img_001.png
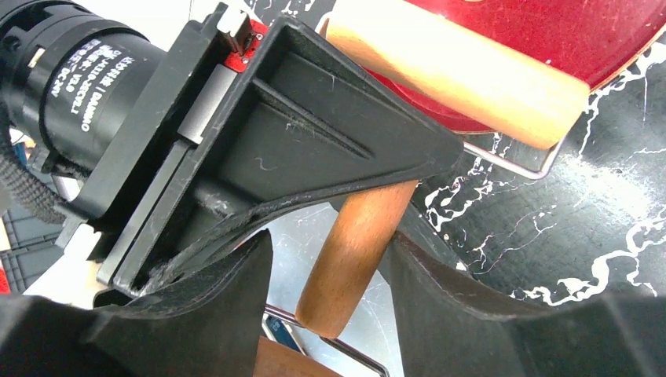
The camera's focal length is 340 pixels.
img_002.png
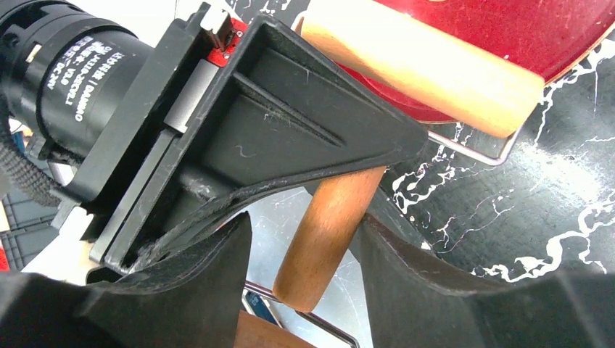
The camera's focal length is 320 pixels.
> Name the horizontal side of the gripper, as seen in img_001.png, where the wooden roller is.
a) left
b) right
b
